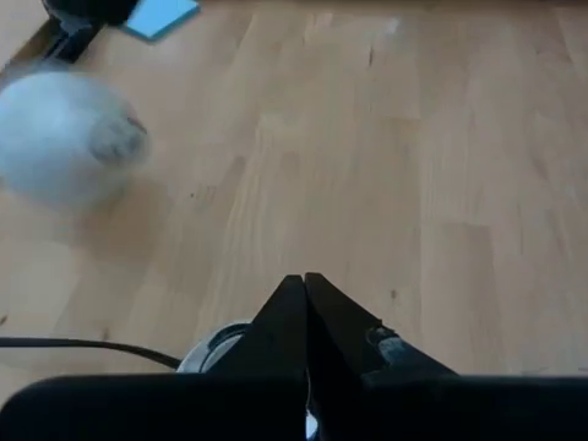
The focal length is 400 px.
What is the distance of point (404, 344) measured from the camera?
69 mm

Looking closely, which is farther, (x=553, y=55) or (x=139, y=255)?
(x=553, y=55)

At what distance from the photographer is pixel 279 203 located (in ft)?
0.897

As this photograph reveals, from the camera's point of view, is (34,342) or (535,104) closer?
(34,342)

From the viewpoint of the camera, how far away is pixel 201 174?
0.290 m

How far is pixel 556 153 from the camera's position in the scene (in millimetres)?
292

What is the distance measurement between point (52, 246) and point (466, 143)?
302 mm

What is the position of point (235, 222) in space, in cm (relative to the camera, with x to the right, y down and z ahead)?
(-4.0, 0.1, 26.6)

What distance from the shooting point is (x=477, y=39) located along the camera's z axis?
1.216ft

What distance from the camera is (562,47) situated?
360 millimetres

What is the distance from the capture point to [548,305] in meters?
0.230

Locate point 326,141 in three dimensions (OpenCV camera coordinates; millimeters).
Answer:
(24, -60, 305)

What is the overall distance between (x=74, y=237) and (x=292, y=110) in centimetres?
19.1

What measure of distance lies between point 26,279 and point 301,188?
19.2 centimetres

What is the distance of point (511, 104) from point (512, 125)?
24mm

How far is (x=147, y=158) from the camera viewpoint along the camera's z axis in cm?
30.1

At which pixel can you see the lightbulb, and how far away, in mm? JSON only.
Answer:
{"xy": [58, 132], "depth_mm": 207}

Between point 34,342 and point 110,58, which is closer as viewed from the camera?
point 34,342
